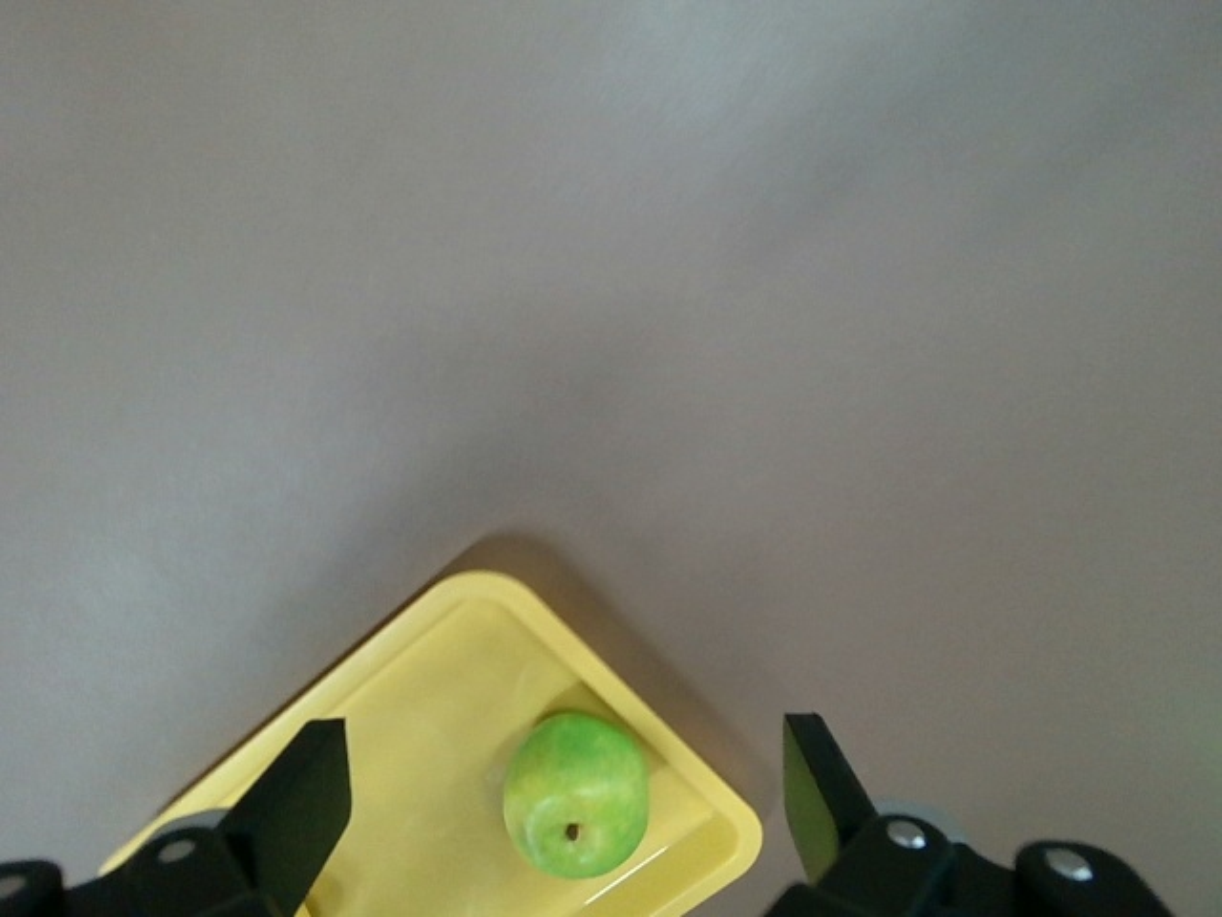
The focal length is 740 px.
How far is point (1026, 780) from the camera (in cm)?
47.3
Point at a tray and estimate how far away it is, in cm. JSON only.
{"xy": [440, 696], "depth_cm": 42.8}
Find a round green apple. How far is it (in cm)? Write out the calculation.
Location: (579, 774)
Opposite edges: (575, 713), (575, 877)
Size in the image = 877 - 713 = 164 px
True size ≈ 8.3 cm
Depth = focal length × true size / size in the image = 740 × 8.3 / 164 = 37.5 cm
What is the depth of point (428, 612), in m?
0.384
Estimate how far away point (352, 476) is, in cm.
39.2
